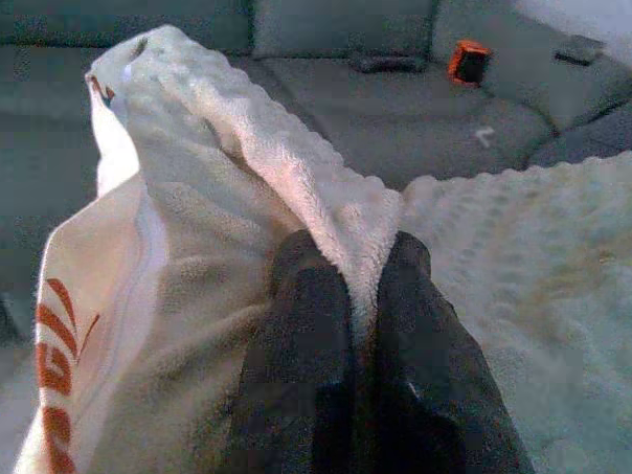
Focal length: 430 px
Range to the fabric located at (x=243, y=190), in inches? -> 4.6 inches
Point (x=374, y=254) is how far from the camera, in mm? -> 77 millimeters
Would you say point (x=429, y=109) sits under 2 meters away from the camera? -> yes
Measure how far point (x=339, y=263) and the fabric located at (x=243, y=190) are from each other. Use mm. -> 50 millimeters
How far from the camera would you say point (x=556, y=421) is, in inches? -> 3.1 inches
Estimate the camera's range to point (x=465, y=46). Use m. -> 1.080 meters
